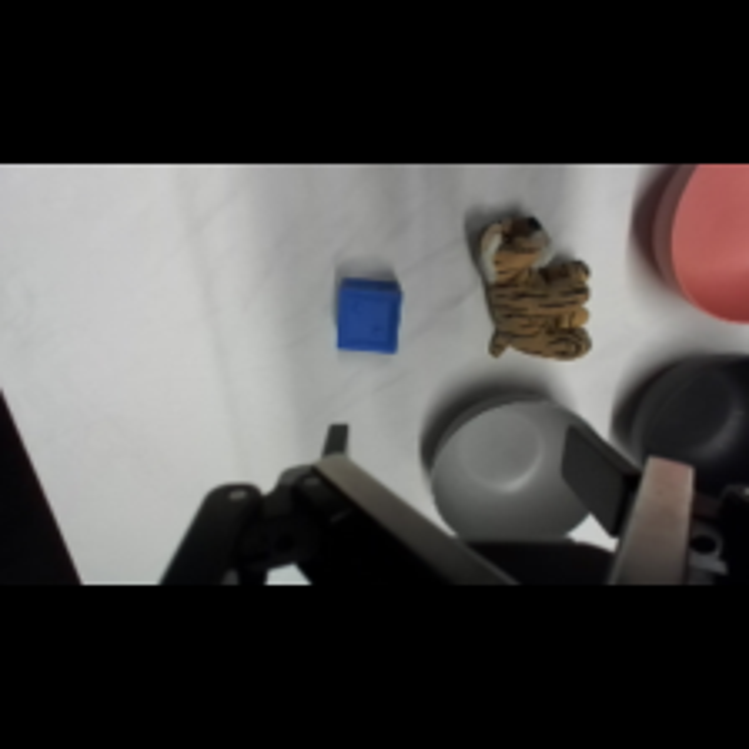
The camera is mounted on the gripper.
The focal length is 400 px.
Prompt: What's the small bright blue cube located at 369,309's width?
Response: roughly 0.054 m

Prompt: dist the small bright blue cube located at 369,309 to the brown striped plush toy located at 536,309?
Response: roughly 0.144 m

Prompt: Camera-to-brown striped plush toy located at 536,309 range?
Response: roughly 0.346 m

